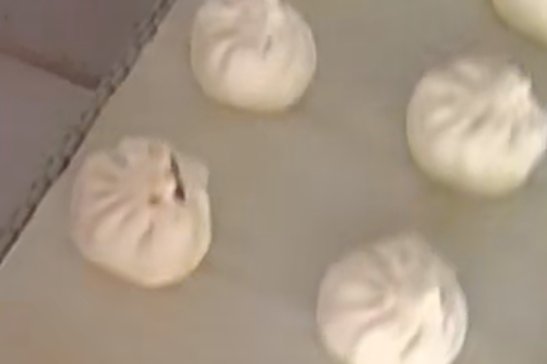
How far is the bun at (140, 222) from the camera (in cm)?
43.3
